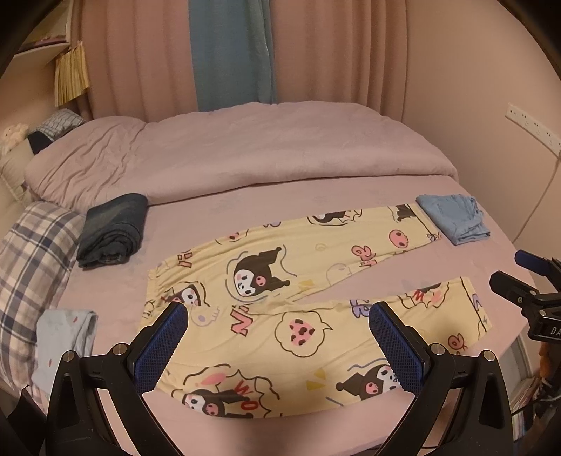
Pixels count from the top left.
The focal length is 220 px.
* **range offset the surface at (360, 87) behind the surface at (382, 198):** 537 mm
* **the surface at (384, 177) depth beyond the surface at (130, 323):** 336 mm
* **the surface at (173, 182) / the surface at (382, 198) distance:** 624 mm
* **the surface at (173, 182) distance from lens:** 580 mm
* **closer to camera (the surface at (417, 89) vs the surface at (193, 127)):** the surface at (193, 127)
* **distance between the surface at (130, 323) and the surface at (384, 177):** 829 mm
